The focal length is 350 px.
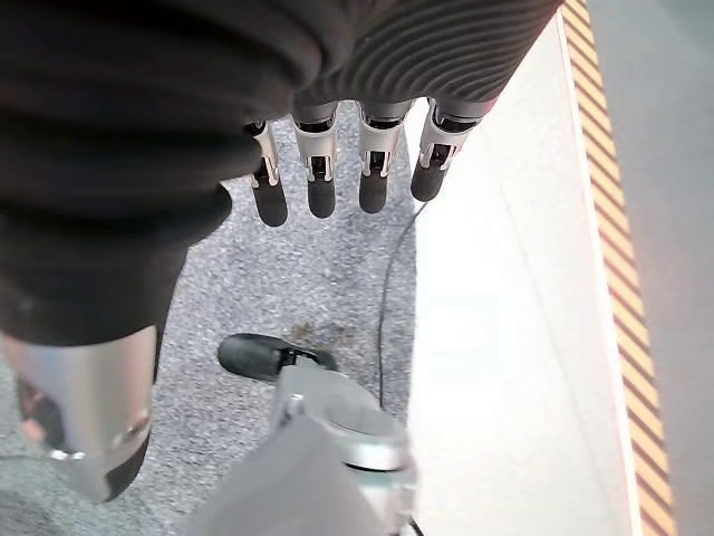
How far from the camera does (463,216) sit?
765 millimetres

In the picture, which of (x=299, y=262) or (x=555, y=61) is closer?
(x=299, y=262)

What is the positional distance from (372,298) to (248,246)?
9.83 inches

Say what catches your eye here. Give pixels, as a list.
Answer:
- rug (325, 280)

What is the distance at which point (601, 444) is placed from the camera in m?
0.76

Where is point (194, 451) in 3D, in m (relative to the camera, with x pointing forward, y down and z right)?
(0.573, 0.265, -0.236)

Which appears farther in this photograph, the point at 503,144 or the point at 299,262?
the point at 503,144

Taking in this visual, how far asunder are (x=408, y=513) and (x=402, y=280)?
1.527ft

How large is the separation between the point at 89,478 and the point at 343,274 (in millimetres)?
613

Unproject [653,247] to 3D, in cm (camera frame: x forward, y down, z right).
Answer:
(87.1, -9.8, 76.3)

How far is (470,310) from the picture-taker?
73.2 cm

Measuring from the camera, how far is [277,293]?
0.64 metres

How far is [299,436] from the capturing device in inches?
8.91

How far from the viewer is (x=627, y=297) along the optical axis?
2.726 feet

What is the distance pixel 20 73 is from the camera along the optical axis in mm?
36

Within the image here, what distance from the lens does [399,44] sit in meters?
0.07

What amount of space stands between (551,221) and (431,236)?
0.31 metres
